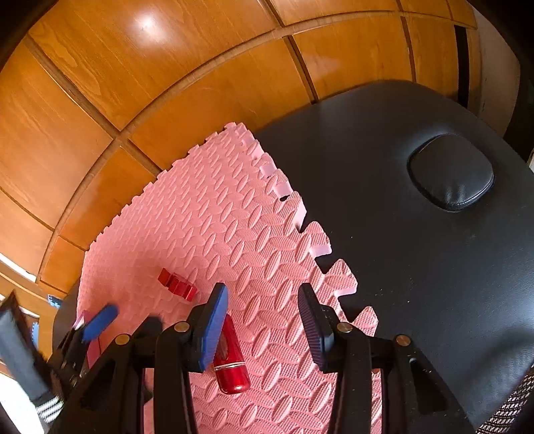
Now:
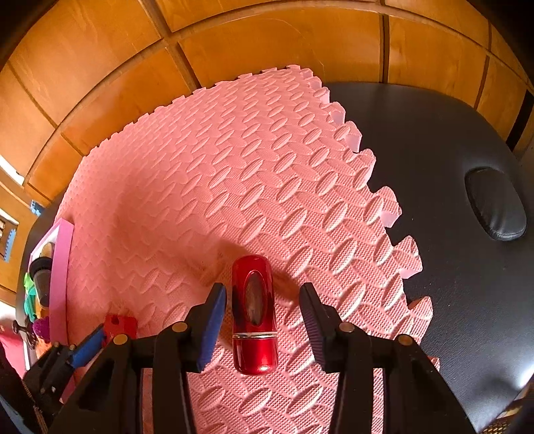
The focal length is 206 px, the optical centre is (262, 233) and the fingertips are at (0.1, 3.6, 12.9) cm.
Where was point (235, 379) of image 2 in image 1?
[230, 400]
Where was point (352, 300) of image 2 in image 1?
[296, 328]
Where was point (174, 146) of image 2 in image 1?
[153, 235]
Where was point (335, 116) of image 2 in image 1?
[265, 168]
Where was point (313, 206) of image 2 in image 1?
[255, 262]
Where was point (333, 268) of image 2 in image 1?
[277, 307]
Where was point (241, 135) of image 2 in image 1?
[197, 215]
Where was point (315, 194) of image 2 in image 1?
[255, 252]
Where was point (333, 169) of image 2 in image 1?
[266, 224]
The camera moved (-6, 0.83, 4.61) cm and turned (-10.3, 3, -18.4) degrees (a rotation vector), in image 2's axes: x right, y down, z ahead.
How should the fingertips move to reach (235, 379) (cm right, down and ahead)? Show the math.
Same point in image 1: (230, 400)
Lens distortion: too large to triangulate
Estimated depth ≈ 11.3 cm
Right of the camera ≈ -1.9 cm
Down from the camera ≈ 9.9 cm
From the fingertips = (right, down, depth) − fingertips = (-1.9, 9.9, 11.3) − (0.1, 3.6, 12.9) = (-2.0, 6.3, -1.6) cm
Would closing now pinch that exact spot? no
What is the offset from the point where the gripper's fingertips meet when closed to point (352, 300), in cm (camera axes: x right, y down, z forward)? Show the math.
Same point in image 1: (296, 328)
Lens distortion: too large to triangulate
Estimated depth ≈ 11.9 cm
Right of the camera ≈ 5.8 cm
Down from the camera ≈ 4.4 cm
From the fingertips = (right, down, depth) − fingertips = (5.8, 4.4, 11.9) − (0.1, 3.6, 12.9) = (5.7, 0.8, -1.0) cm
Would closing now pinch that exact spot? no
